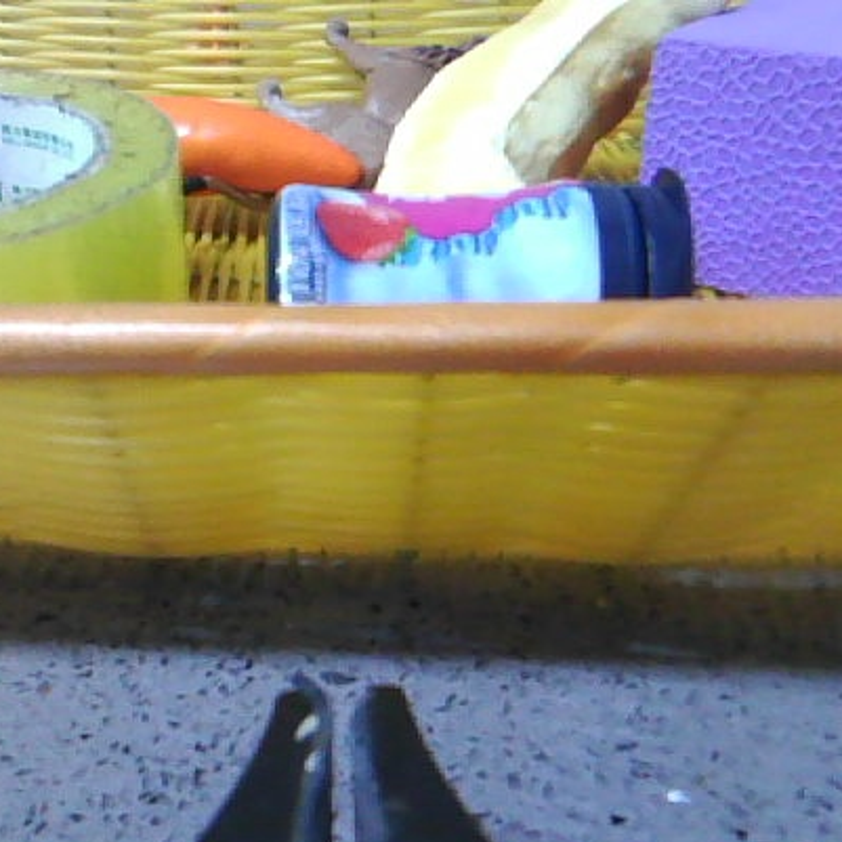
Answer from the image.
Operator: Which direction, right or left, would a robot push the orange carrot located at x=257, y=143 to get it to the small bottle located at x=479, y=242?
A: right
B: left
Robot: A
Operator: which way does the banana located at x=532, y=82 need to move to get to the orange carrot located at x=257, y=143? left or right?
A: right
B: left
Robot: B
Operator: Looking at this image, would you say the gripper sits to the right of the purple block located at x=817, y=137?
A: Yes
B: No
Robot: B
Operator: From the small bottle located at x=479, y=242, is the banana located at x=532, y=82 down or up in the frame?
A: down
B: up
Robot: B
